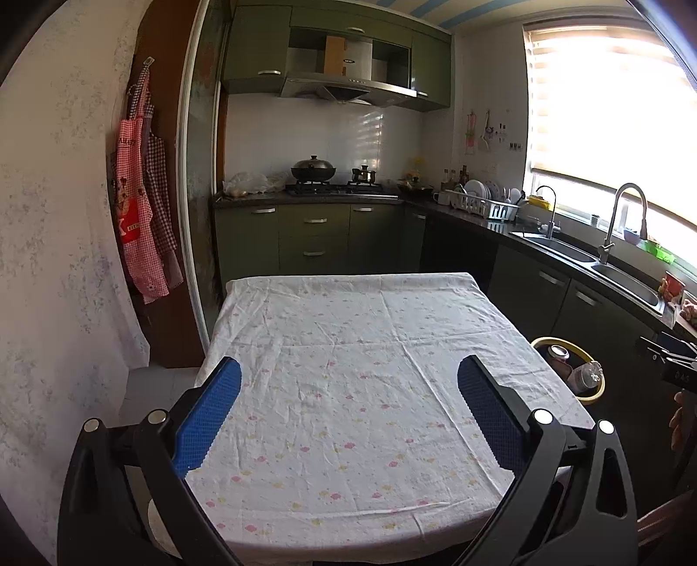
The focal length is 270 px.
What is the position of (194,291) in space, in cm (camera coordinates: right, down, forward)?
(-65.5, 1.8, 103.4)

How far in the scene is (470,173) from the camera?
5.734 ft

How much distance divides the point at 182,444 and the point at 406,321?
1.570ft

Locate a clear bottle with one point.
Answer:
(586, 375)

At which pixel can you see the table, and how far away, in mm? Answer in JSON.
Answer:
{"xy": [349, 348], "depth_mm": 425}

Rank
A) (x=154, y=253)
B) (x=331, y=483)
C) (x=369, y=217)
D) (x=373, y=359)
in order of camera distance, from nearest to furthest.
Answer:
1. (x=331, y=483)
2. (x=373, y=359)
3. (x=154, y=253)
4. (x=369, y=217)

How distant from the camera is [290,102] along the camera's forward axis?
169.4 centimetres

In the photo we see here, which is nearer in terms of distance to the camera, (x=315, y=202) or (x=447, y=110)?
(x=315, y=202)

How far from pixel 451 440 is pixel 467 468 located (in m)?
0.044

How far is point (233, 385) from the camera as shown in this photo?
0.105 meters

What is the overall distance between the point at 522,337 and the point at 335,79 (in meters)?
1.768

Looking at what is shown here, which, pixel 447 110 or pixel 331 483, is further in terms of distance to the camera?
pixel 447 110

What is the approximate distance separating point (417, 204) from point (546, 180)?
902 mm

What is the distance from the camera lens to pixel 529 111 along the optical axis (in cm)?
113.5

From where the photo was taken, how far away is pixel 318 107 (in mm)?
1773

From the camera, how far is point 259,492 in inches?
7.80

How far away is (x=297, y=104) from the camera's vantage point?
1.718 meters

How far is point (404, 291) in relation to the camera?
0.628 metres

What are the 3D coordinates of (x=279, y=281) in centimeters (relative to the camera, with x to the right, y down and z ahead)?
(-14.7, -1.3, 58.7)
